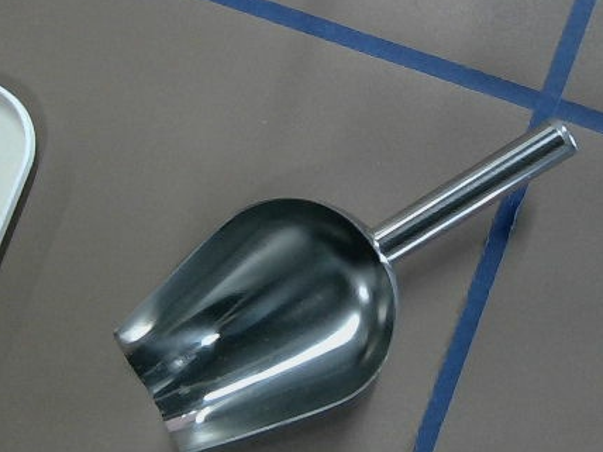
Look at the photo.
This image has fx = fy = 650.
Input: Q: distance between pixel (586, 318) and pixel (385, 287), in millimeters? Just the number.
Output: 106
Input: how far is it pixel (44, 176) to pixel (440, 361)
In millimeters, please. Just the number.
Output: 230
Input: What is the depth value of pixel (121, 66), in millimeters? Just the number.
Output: 355
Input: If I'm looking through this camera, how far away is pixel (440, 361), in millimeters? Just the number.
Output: 325
